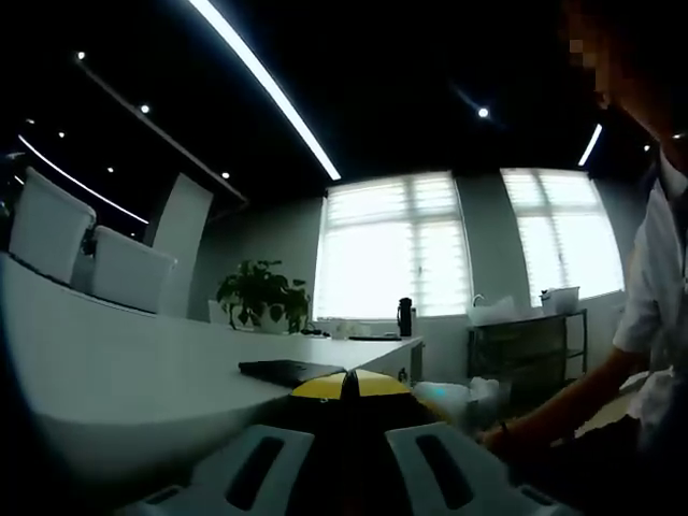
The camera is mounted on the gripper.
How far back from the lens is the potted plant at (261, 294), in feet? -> It's roughly 2.9 feet from the lens.
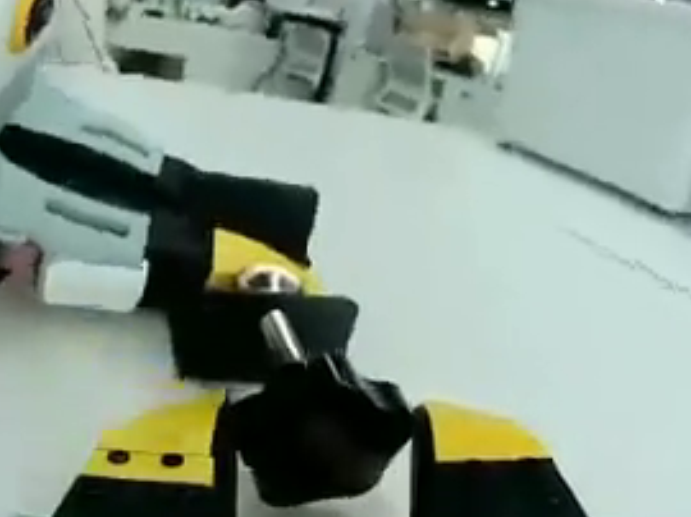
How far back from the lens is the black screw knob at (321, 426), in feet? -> It's roughly 0.3 feet from the lens.
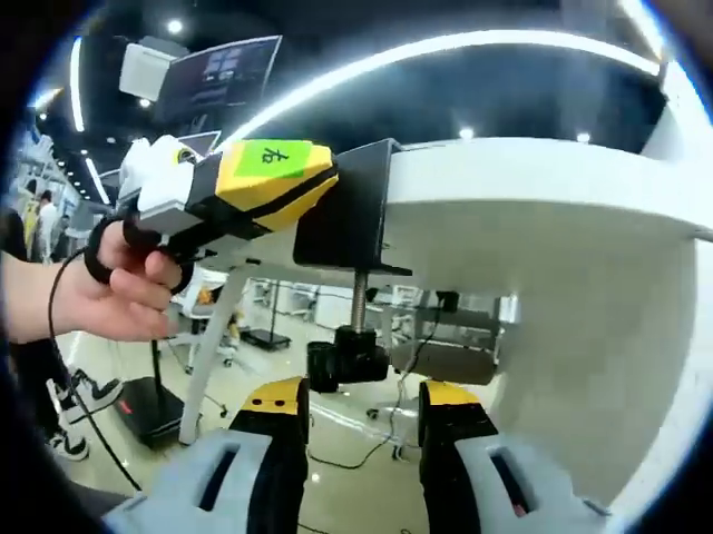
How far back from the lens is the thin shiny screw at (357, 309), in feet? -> It's roughly 0.4 feet from the lens.
